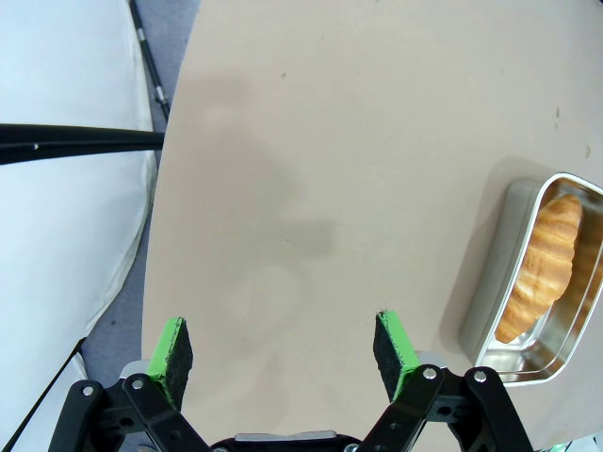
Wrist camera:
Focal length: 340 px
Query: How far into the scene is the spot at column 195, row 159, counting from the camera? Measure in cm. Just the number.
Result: 24.2
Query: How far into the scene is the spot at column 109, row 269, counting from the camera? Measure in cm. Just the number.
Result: 110.4
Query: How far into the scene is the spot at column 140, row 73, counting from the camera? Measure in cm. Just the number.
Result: 103.7
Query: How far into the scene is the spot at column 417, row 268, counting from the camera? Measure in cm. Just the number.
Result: 27.0
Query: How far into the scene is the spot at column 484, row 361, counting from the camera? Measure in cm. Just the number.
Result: 29.5
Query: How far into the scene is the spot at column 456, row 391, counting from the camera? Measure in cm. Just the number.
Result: 9.1
